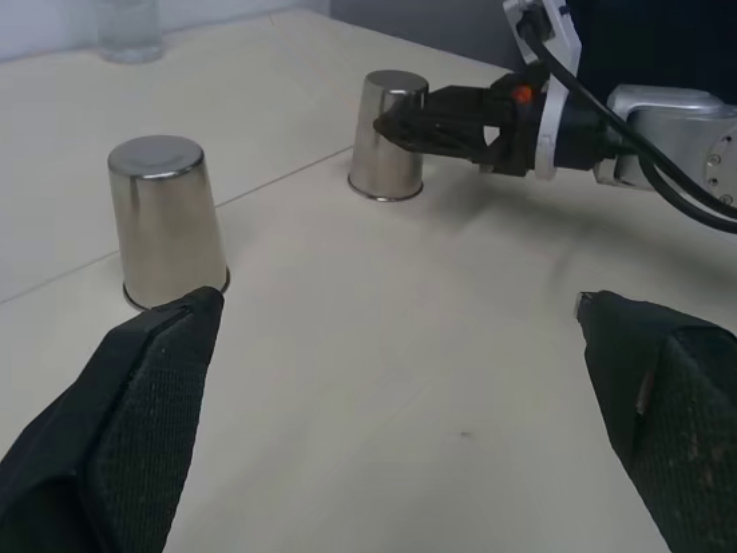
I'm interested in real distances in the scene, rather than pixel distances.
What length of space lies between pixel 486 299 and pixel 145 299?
18.5cm

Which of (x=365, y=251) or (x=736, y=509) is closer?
(x=736, y=509)

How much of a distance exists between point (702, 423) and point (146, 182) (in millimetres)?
224

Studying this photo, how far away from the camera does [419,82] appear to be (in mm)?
345

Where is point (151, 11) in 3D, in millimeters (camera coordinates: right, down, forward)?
(-237, -291, 559)

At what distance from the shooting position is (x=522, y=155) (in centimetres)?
31.2

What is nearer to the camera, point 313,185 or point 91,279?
point 91,279

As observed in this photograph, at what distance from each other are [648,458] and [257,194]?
32.5 centimetres

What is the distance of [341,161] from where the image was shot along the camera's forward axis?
0.417 m

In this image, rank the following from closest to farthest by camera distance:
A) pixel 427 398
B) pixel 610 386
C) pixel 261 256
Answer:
pixel 610 386 → pixel 427 398 → pixel 261 256

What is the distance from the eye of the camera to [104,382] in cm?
6.6

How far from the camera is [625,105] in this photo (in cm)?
29.1

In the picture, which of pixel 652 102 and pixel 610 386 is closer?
pixel 610 386

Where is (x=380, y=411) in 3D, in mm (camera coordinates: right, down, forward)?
(5, 60, 236)

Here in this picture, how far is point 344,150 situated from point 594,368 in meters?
0.364

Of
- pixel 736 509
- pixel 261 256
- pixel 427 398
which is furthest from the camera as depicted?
pixel 261 256

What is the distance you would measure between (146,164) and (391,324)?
0.471 ft

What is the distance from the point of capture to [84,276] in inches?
11.39

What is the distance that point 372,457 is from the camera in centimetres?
21.8

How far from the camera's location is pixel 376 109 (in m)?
0.346

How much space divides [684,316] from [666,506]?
0.027m

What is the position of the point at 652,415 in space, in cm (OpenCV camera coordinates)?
(4.1, 2.0, 7.7)

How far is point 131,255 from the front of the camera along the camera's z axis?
254mm
